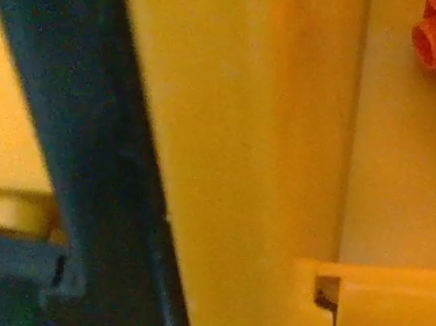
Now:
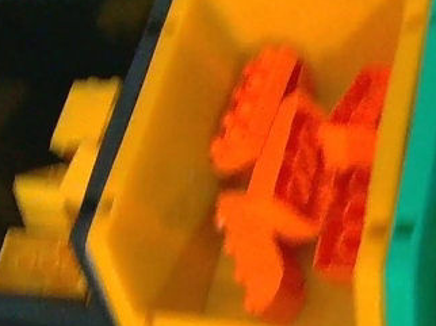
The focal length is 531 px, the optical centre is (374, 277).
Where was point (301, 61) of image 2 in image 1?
out of view
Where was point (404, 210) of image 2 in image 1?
out of view
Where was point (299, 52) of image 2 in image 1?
out of view
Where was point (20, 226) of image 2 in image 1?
out of view
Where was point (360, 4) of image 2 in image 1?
out of view
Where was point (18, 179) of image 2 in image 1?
out of view
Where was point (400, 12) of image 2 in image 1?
out of view
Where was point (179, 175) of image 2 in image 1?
out of view
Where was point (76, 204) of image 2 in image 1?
out of view
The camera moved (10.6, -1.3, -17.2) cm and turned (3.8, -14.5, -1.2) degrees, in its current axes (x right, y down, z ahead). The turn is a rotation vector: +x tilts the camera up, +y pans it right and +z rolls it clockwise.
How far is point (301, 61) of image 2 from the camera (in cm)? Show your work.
Match in image 1: out of view, so can't triangulate
Depth ≈ 27.1 cm
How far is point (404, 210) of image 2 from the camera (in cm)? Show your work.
Match in image 1: out of view, so can't triangulate
Depth ≈ 17.9 cm
